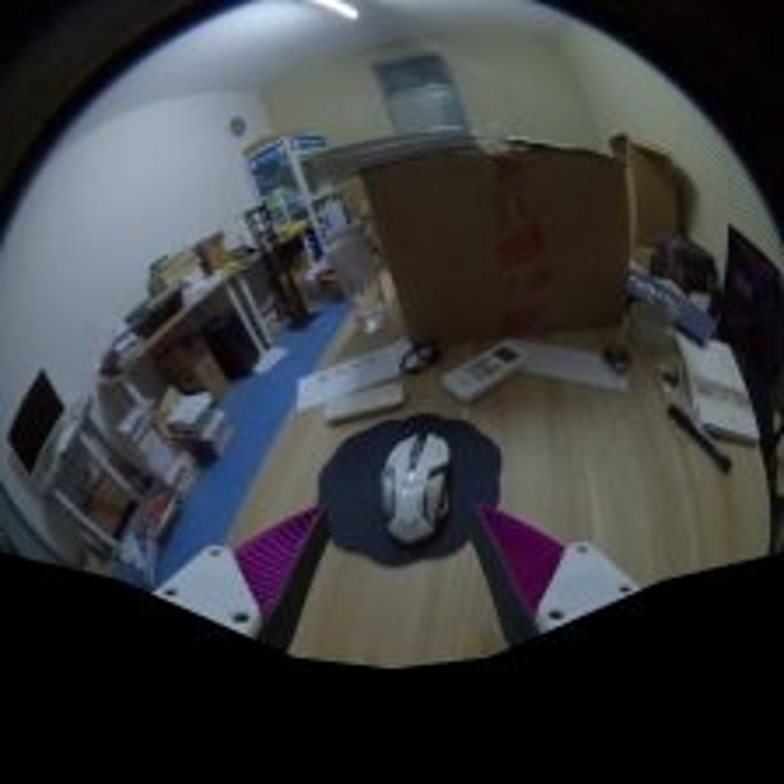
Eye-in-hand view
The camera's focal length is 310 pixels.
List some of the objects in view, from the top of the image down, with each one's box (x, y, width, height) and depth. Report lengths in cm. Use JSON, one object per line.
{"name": "cardboard box", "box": [364, 147, 266, 196], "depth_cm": 37.2}
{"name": "cardboard box", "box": [340, 178, 28, 42], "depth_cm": 271.2}
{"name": "clear plastic cup", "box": [326, 224, 62, 108], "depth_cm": 52.4}
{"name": "cardboard box", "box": [200, 231, 31, 45], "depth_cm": 195.0}
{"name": "cardboard box", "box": [147, 248, 56, 46], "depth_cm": 175.8}
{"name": "cardboard box", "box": [158, 336, 73, 66], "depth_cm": 168.9}
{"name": "white remote control", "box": [441, 340, 84, 62], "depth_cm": 41.7}
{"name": "white paper sheet", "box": [298, 340, 112, 70], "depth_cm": 52.8}
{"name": "white paper sheet", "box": [514, 340, 116, 52], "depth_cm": 43.6}
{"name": "white remote control", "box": [326, 385, 80, 39], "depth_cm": 44.2}
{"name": "black mouse pad", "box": [318, 413, 182, 154], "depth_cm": 35.4}
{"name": "white computer mouse", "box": [382, 434, 70, 108], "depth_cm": 28.0}

